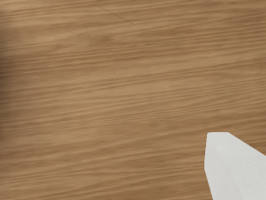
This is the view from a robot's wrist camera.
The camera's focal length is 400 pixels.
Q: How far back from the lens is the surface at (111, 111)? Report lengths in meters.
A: The camera is 0.28 m from the surface at (111, 111).
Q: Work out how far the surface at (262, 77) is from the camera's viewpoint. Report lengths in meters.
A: 0.29 m.
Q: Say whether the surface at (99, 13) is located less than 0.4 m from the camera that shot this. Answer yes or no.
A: yes
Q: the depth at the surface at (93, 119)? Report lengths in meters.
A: 0.28 m, roughly.
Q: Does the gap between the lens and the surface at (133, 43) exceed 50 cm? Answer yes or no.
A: no
